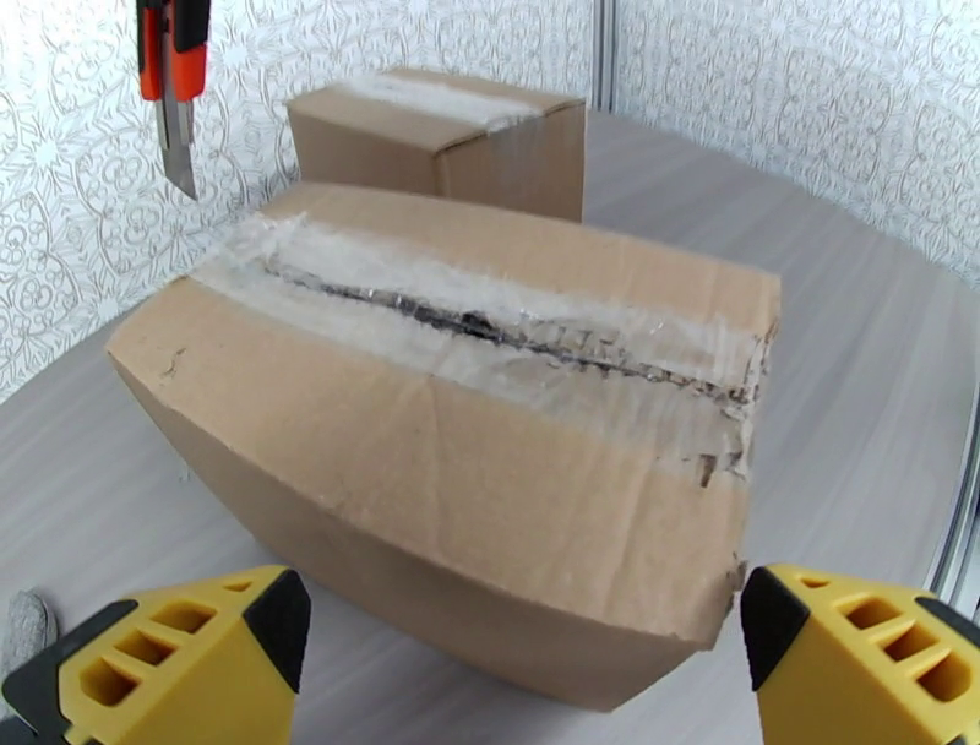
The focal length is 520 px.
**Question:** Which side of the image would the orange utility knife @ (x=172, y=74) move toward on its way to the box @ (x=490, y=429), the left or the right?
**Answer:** right

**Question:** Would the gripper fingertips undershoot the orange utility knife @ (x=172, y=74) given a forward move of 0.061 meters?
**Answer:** Yes

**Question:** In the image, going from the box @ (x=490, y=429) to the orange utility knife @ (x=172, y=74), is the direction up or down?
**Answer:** up

